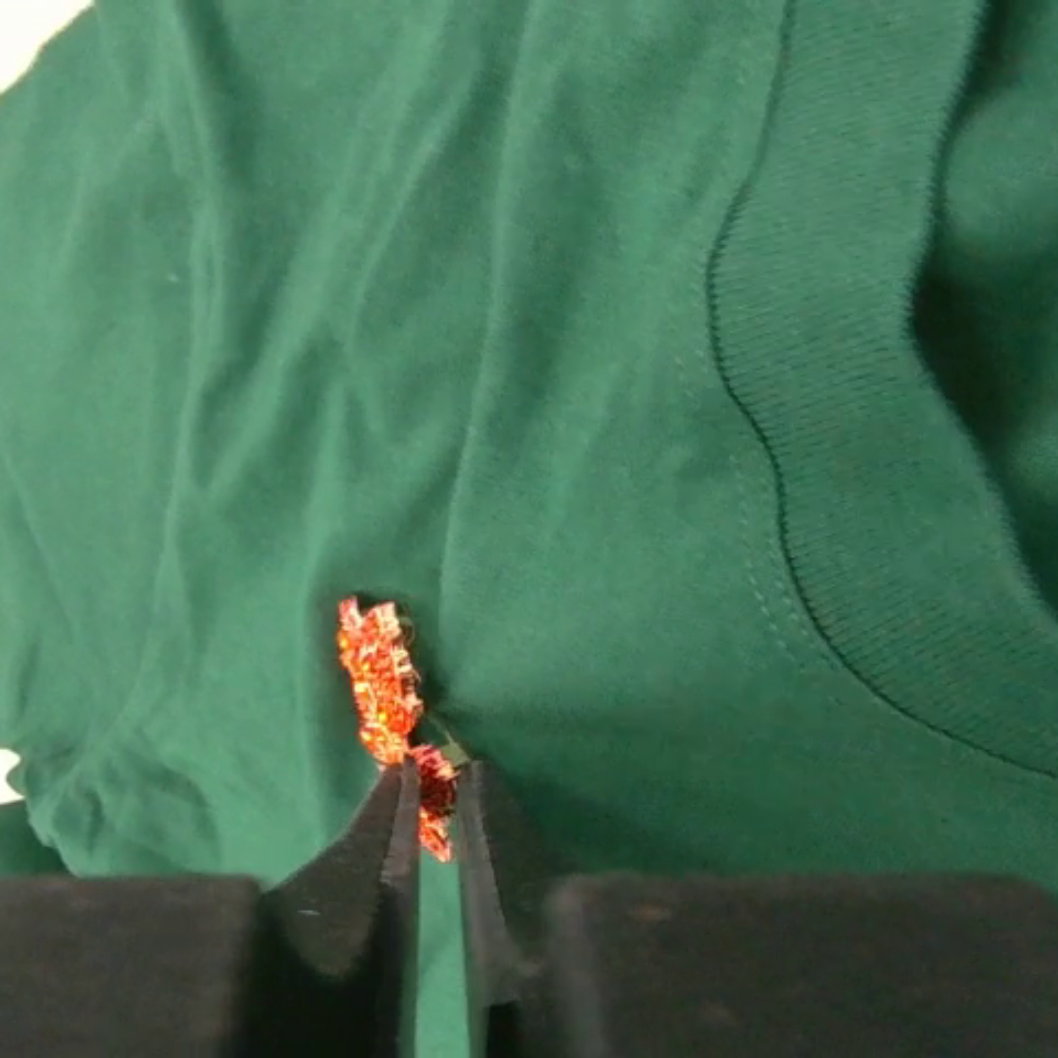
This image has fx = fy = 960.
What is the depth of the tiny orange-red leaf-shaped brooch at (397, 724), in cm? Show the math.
True size ≈ 4.7 cm
Edge pixels: (355, 600), (444, 861)
Size in pixels = √((444 − 355)² + (861 − 600)²) = 276 px
Depth = focal length × true size / size in pixels = 960 × 4.7 / 276 = 16.3 cm
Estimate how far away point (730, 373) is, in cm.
11.2
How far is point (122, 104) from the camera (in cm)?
20.7
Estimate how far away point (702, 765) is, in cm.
12.2
